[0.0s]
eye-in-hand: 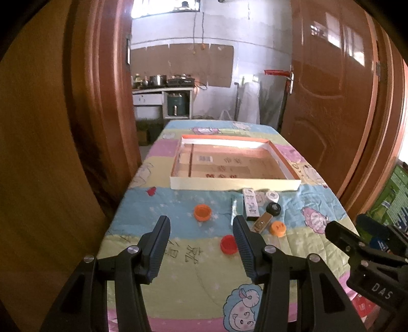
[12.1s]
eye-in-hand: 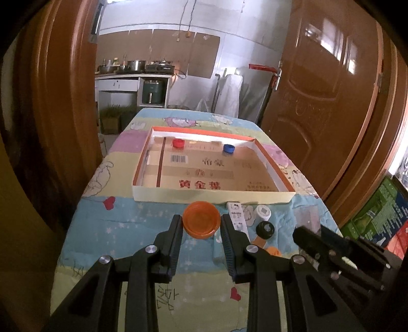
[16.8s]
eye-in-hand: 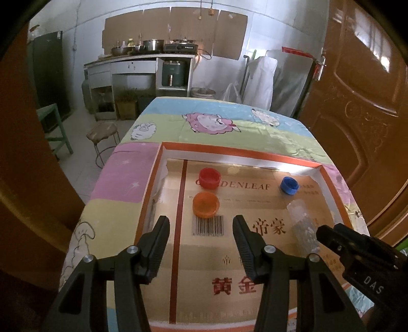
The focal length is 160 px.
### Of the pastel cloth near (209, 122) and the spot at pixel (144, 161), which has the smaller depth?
The spot at pixel (144, 161)

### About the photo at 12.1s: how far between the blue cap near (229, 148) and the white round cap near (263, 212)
19.8 centimetres

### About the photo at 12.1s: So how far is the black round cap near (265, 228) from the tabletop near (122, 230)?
21.0 centimetres

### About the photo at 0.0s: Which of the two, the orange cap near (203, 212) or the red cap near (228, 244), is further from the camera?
The orange cap

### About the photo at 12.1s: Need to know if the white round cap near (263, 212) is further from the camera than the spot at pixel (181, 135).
No

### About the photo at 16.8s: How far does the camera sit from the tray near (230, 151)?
23.2 centimetres

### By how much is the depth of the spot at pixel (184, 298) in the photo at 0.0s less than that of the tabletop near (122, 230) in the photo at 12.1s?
2.9 centimetres

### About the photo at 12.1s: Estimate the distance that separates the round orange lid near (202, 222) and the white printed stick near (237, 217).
13.0 centimetres

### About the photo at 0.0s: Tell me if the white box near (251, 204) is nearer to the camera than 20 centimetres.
No

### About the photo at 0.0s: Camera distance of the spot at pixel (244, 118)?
154.1 centimetres

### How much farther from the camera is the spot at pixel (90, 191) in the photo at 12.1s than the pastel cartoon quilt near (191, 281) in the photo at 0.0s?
4.0 centimetres

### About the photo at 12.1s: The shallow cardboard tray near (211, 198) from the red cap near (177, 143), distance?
18.1 centimetres

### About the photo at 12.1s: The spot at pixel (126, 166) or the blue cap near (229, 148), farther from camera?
The blue cap near (229, 148)

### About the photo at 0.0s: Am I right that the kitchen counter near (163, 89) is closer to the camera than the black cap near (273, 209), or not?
No

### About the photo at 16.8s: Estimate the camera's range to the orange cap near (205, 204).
17.3 centimetres

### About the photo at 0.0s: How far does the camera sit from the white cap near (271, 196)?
30.2 centimetres

